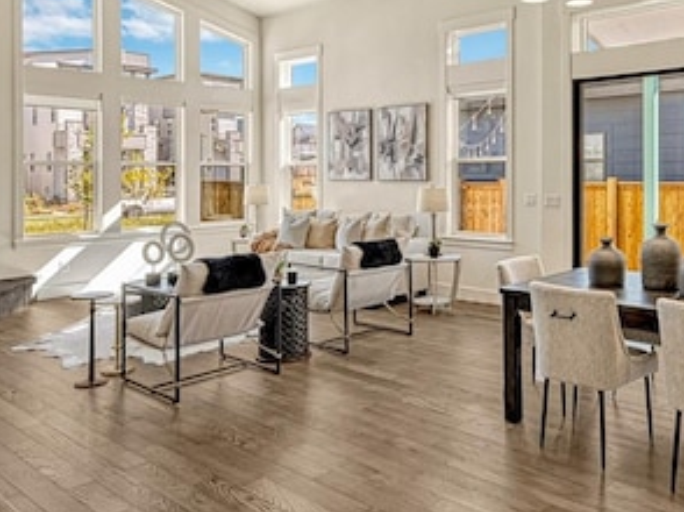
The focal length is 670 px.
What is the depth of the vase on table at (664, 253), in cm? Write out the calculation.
Edges: (665, 223), (652, 293)
Physical size ≈ 38.1 cm
Apparent size = √((665 - 652)² + (293 - 223)²) = 71 px
Distance from the camera = focal length × physical size / apparent size = 670 × 38.1 / 71 = 359.5 cm
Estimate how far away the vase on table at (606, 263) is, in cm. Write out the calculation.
Edges: (606, 236), (606, 290)
Physical size ≈ 30.3 cm
Apparent size = 290 - 236 = 54 px
Distance from the camera = focal length × physical size / apparent size = 670 × 30.3 / 54 = 375.9 cm
